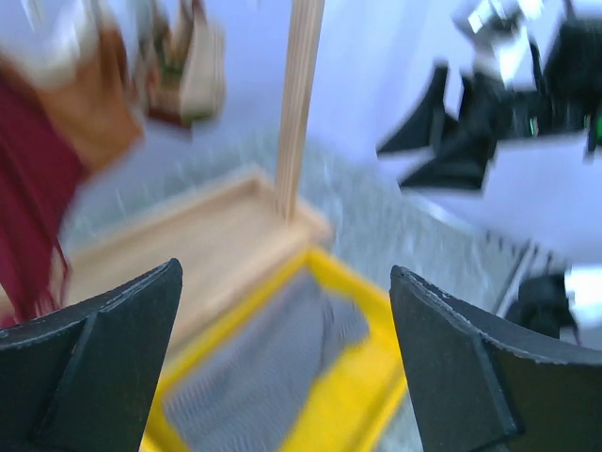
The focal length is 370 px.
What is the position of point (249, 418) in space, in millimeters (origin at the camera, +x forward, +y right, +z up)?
(458, -62, -238)

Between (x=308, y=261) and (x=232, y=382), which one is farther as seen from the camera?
(x=308, y=261)

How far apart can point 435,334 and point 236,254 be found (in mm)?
597

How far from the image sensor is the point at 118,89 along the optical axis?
490 millimetres

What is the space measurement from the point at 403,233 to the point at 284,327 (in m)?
0.367

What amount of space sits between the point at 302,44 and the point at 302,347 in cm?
43.0

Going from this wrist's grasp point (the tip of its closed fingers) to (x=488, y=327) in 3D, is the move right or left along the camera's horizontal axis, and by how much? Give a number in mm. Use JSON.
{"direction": "right", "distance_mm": 50}

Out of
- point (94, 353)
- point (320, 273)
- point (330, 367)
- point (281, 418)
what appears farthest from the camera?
point (320, 273)

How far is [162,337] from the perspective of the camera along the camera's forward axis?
5.07 inches

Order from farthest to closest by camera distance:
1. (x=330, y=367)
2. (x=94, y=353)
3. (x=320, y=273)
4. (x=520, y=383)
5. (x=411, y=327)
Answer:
1. (x=320, y=273)
2. (x=330, y=367)
3. (x=411, y=327)
4. (x=94, y=353)
5. (x=520, y=383)

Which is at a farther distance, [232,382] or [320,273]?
[320,273]

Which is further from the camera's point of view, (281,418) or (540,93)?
(281,418)

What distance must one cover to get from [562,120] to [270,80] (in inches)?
29.21

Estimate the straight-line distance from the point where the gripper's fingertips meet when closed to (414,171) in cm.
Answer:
25.3

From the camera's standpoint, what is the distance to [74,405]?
80mm

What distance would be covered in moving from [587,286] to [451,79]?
0.471 metres

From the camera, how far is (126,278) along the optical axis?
608 millimetres

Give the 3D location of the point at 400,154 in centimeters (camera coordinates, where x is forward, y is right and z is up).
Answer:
(43.6, 11.9, 8.7)

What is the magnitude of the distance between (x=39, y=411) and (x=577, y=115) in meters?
0.433

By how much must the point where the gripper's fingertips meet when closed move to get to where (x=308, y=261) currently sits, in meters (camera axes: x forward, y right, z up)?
(0.482, 0.022, -0.039)

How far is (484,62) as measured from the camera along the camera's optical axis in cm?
34.4

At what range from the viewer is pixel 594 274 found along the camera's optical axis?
49.5 cm

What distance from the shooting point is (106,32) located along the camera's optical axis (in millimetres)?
454

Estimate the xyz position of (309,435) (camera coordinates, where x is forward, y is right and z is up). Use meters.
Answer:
(0.474, 0.013, -0.269)

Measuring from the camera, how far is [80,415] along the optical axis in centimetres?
8.2

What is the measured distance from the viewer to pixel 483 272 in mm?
735

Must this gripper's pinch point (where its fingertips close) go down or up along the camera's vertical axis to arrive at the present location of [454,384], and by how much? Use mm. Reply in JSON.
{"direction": "down", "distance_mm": 19}
